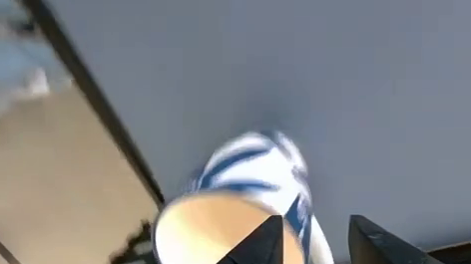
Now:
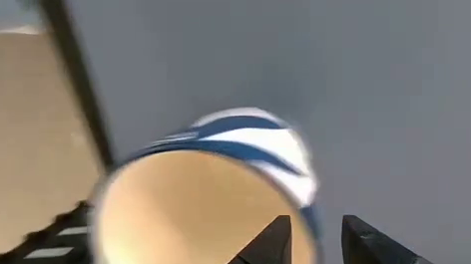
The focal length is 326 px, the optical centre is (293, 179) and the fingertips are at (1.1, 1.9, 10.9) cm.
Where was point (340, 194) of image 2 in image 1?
[335, 185]
